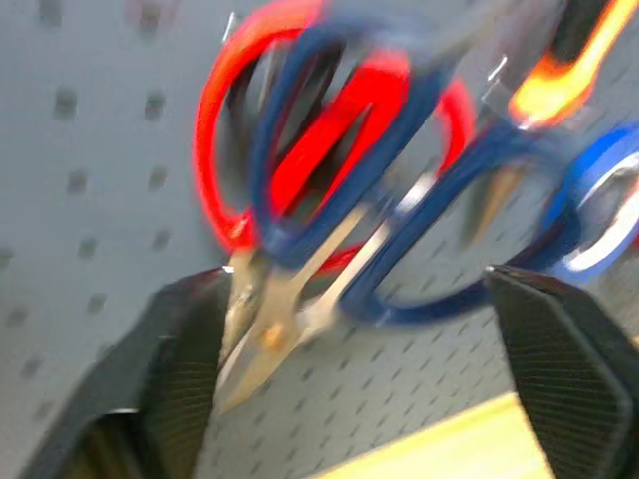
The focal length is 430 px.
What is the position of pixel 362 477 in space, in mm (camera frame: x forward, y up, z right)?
(288, -163, 29)

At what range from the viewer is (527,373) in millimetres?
84

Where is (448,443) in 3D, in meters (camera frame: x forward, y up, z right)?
(0.319, -0.155, 0.097)

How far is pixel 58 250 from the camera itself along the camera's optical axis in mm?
137

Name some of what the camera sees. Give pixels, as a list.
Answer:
- slim navy-handled scissors [408,230]

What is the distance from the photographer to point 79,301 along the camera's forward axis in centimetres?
14.9

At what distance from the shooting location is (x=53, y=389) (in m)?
0.162

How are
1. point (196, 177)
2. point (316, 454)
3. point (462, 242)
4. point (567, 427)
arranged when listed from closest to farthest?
point (567, 427) < point (196, 177) < point (462, 242) < point (316, 454)

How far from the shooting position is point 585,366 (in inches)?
2.58

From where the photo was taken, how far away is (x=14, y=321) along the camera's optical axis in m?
0.142

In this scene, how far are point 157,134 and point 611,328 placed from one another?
0.413 ft

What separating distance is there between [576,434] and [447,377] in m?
0.249

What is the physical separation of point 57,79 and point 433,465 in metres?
0.319

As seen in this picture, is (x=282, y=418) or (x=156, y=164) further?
(x=282, y=418)

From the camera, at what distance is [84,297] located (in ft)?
0.488

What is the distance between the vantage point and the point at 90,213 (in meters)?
0.135

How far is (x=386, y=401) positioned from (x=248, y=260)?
0.602 ft

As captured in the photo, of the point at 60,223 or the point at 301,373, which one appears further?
the point at 301,373
